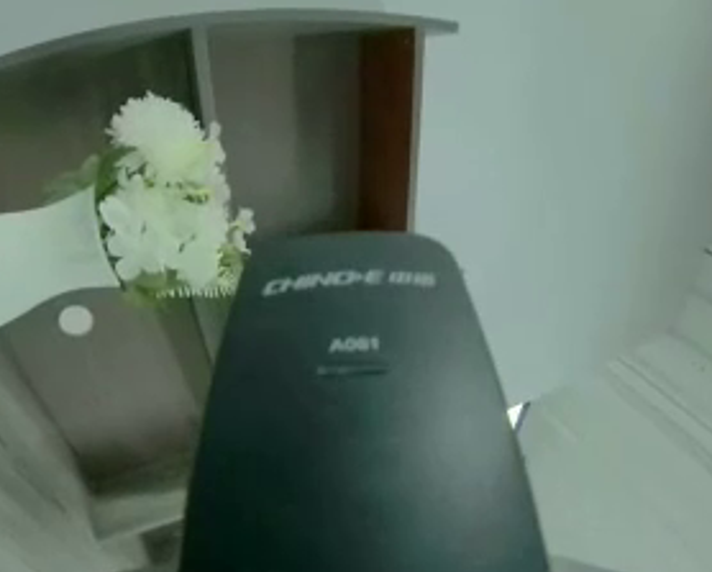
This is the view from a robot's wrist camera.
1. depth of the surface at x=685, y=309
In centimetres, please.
140.2 centimetres or so.
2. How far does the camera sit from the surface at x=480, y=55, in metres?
I'd say 0.541 metres.
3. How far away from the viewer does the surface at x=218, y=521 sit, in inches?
About 2.7 inches from the camera.
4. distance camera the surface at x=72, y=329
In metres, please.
Roughly 0.452 metres from the viewpoint.
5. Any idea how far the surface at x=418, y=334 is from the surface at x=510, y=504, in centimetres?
That's roughly 4.8 centimetres.
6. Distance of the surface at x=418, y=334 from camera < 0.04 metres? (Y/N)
N.
